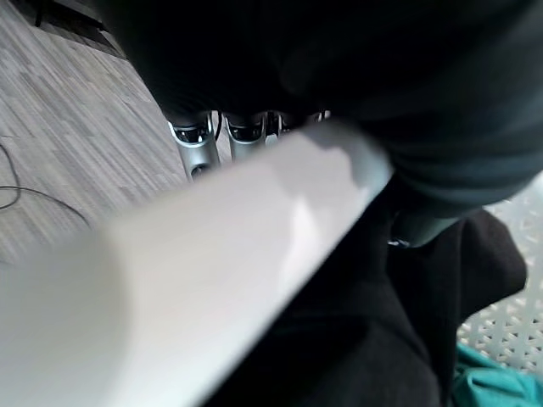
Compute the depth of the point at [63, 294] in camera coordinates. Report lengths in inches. Close to 1.9 in.
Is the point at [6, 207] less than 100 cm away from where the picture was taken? yes
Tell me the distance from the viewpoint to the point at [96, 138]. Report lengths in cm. About 99.9 cm.
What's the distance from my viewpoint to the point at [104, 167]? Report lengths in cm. The depth is 94.4 cm.
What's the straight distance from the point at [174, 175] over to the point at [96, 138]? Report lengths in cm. They're about 30.1 cm apart.
